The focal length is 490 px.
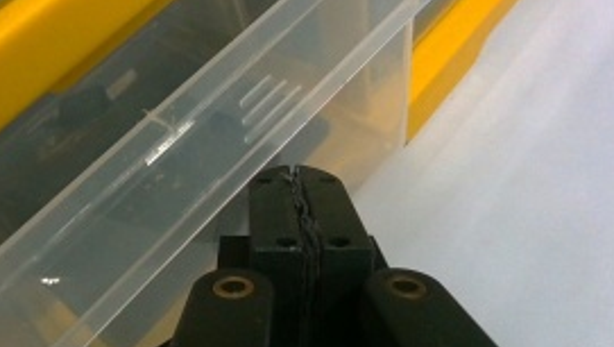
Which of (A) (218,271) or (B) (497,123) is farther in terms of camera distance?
(B) (497,123)

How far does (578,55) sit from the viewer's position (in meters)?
0.204

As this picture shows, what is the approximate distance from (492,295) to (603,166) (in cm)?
6.1

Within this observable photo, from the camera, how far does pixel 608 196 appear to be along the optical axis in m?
0.169

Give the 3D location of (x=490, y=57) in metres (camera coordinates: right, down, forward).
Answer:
(0.072, -0.046, 0.209)

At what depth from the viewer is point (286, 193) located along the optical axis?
0.096 meters

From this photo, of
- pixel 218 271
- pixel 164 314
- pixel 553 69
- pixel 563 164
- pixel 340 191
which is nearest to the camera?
pixel 218 271

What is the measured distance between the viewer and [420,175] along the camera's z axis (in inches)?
7.15

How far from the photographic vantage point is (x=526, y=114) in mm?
191

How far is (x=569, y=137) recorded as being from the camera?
0.600 ft

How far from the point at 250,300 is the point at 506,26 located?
0.628 ft

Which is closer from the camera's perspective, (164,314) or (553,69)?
(164,314)

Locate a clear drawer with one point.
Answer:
[139, 202]

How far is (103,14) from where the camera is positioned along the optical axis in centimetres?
7.4

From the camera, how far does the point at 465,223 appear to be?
16.9 cm

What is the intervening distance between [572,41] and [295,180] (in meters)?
0.158

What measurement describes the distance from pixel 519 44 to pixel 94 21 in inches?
7.23

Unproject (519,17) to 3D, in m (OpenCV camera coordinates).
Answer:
(0.088, -0.065, 0.220)
